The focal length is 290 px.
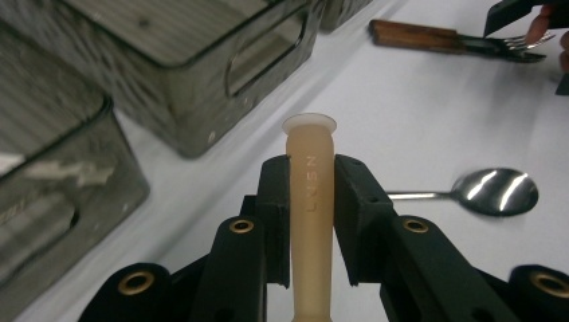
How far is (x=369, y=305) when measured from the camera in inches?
6.37

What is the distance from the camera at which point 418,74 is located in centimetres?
27.4

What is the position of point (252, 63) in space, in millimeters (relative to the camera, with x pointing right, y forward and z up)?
(-24, 216, 72)

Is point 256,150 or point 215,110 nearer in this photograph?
point 215,110

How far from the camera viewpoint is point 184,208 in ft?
0.567

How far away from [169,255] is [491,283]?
5.76 inches

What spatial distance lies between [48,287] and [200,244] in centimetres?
7.3

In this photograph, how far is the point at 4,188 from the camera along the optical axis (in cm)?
9.1

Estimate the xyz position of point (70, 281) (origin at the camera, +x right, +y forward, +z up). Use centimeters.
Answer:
(-10.7, 14.5, -6.0)

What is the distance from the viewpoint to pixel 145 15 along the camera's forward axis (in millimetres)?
255

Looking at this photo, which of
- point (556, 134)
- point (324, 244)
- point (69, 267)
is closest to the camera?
point (324, 244)

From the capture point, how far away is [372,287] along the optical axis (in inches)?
6.57

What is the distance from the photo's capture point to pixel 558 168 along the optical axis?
239 millimetres

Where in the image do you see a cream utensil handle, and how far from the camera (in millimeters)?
(309, 187), 94 millimeters

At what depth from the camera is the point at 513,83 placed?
28.9 cm

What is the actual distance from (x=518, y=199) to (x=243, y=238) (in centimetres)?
20.8

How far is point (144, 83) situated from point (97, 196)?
58mm

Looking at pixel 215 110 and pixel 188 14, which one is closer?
pixel 215 110
